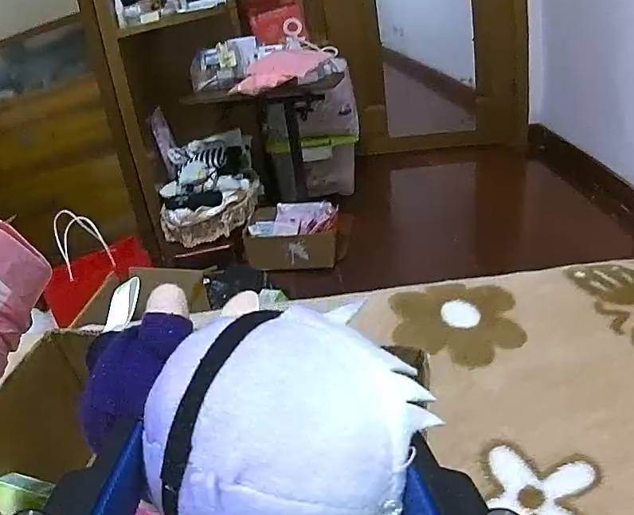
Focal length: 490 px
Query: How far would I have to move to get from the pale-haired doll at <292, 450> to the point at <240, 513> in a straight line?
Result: 0.7 in
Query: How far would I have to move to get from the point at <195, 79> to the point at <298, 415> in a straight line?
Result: 51.0 in
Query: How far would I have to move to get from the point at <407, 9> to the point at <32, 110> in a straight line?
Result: 55.3 in
